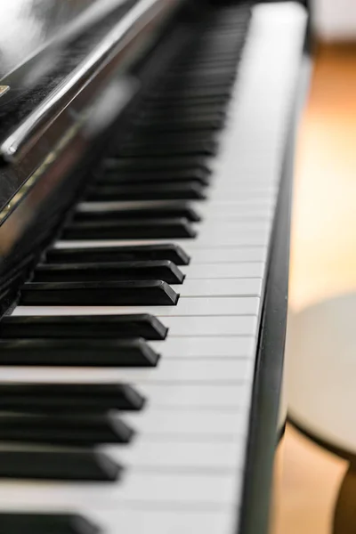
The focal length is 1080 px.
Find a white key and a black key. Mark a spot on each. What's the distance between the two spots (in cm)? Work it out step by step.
White key: at (158, 311), depth ~ 62.3 cm
Black key: at (100, 293), depth ~ 63.5 cm
Difference across the image ~ 3.6 cm
Depth difference = 63.5 - 62.3 = 1.2 cm
Straight-line distance = sqrt(difference across the image**2 + depth difference**2) = sqrt(3.6**2 + 1.2**2) = 3.8 cm
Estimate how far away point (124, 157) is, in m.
0.825
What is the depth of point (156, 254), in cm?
67.6
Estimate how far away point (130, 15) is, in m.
0.742
